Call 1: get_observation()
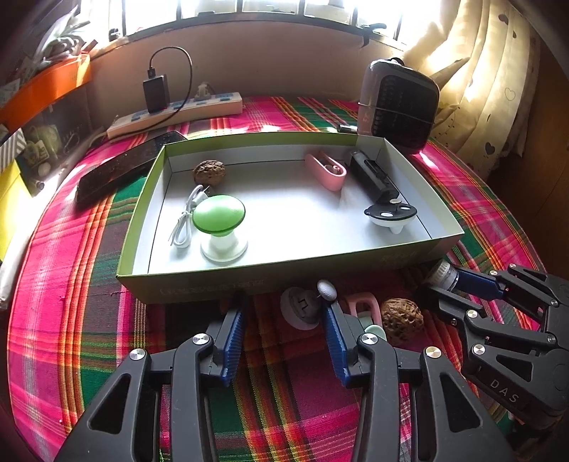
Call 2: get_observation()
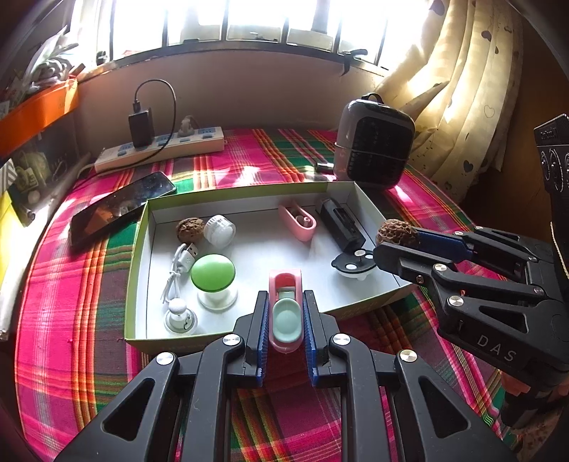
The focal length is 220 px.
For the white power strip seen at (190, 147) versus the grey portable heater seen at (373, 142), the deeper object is the white power strip.
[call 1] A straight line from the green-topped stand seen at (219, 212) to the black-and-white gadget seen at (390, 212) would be 12.7 cm long.
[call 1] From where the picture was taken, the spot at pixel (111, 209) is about 16.8 cm away.
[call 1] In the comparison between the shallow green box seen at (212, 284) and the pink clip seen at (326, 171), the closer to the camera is the shallow green box.
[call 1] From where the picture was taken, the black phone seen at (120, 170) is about 19.1 cm away.
